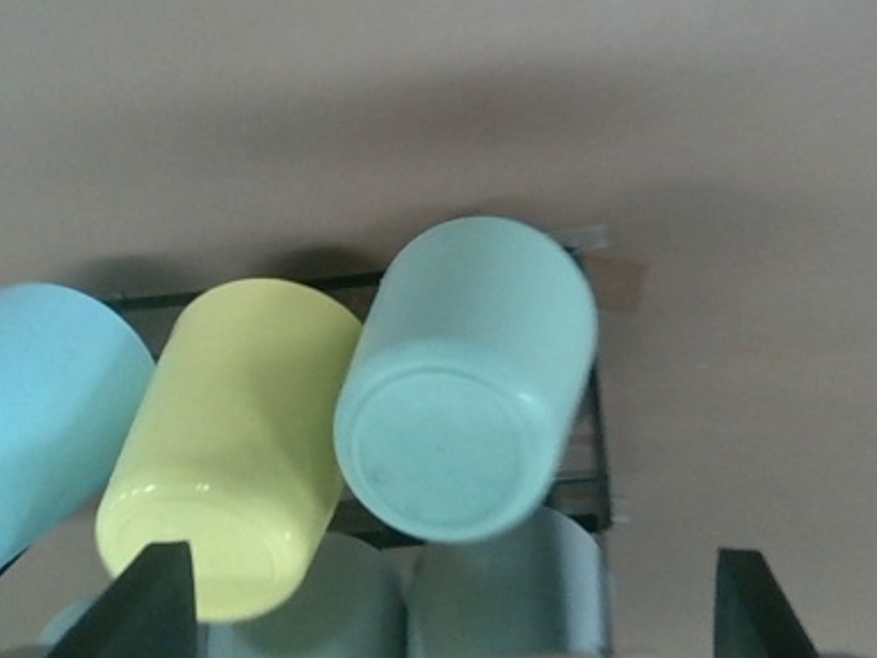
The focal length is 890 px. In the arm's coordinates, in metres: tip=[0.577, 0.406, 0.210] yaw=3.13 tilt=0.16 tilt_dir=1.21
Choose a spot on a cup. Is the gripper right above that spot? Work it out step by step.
Cup: pixel (473, 362)
Where the gripper would land: (488, 427)
Error right in the image ≈ -0.003 m
Error up in the image ≈ 0.016 m
Image right, in the arm's axes = (cos(yaw), sin(yaw)) = (cos(3.13), sin(3.13)) = (-1.000, 0.012)
Image up, in the arm's axes = (-sin(yaw), cos(yaw)) = (-0.012, -1.000)
Move = error right × image right + error up × image up = -0.003 × (-1.000, 0.012) + 0.016 × (-0.012, -1.000) = (0.003, -0.016) m
Target = tip + move = (0.577, 0.406) + (0.003, -0.016) = (0.580, 0.390) m
Length of the move = √(0.003² + (-0.016)²) = 0.016 m
Lined up (within 0.02 m)? 0.016 < 0.02, so yes
